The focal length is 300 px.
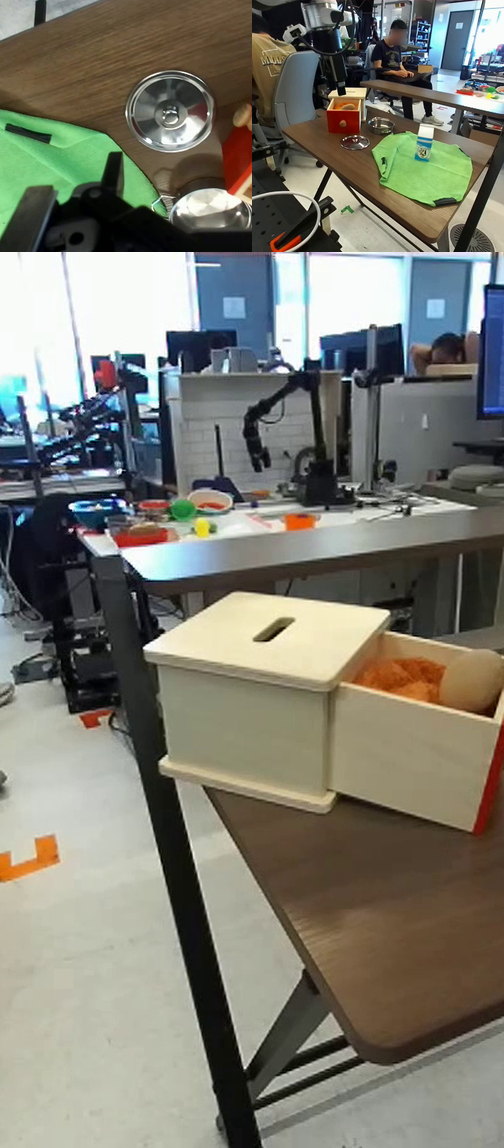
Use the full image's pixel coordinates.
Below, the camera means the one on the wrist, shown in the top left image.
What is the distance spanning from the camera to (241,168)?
25.3cm

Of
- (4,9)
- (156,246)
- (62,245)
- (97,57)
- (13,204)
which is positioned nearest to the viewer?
(156,246)

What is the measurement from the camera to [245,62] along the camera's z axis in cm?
29.4

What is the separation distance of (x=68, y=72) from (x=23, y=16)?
77.0 cm

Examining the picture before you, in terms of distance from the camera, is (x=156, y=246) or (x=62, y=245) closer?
(x=156, y=246)

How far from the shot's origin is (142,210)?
0.314 ft

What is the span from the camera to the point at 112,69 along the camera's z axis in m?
0.322

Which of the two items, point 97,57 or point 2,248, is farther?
point 97,57

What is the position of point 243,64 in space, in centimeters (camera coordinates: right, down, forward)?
(11.8, -6.2, 29.6)

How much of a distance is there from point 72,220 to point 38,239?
2.2cm

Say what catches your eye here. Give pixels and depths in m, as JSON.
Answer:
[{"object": "dark table", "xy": [78, 57], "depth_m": 0.323}, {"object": "metal pot", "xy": [209, 206], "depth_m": 0.375}]

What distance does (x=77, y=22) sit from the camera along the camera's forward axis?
30.6 cm

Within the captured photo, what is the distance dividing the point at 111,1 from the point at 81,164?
0.618 ft

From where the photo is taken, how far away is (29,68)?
1.108ft

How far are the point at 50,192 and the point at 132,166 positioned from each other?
0.256m

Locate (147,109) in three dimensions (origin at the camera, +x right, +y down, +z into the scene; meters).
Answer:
(0.024, -0.018, 0.330)

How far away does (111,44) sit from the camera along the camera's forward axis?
0.310m

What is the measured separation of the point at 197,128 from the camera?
330 millimetres
